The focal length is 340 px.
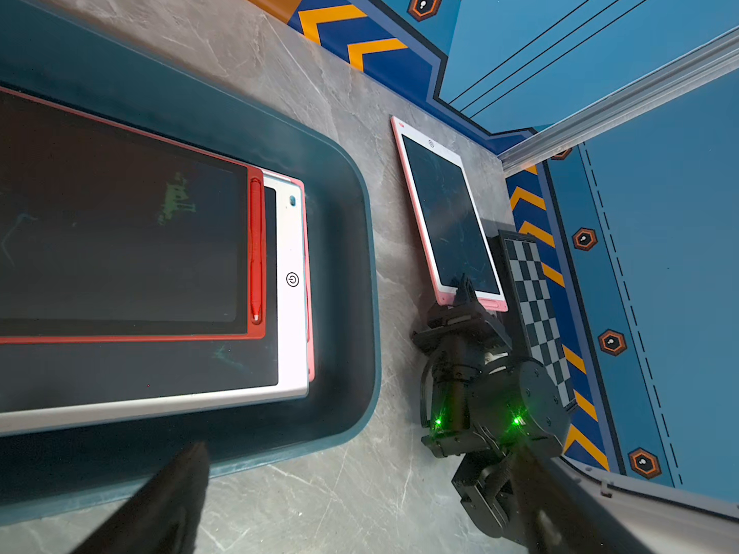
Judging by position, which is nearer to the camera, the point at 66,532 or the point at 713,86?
the point at 66,532

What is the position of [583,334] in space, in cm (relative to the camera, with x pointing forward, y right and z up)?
(71.1, 43.2, -10.8)

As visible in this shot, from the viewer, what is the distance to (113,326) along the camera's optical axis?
0.217 meters

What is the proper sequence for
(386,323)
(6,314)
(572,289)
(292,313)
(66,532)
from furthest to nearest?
(572,289) → (386,323) → (292,313) → (66,532) → (6,314)

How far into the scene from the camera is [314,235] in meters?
0.376

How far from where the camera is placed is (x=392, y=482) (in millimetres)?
376

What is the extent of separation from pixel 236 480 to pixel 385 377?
0.183 metres

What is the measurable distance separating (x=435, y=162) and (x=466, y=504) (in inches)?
17.81

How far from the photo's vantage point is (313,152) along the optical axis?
332mm

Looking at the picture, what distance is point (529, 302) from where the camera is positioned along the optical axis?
0.624 meters

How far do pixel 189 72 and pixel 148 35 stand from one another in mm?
110

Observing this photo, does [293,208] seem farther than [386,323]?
No

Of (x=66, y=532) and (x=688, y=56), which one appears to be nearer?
(x=66, y=532)

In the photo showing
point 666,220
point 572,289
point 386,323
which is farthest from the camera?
point 572,289

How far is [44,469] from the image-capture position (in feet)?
0.617

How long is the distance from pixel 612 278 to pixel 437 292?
44.5 cm

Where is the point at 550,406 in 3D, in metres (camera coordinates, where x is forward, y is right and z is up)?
(0.306, 0.157, -0.105)

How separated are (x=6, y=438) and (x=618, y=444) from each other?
0.838m

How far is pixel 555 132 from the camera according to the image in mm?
745

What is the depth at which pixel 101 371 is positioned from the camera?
210 mm

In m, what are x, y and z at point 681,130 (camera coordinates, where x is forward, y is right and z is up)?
(0.620, 0.555, 0.245)

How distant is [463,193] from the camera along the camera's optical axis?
61.4 centimetres

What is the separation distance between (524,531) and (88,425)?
24.3cm
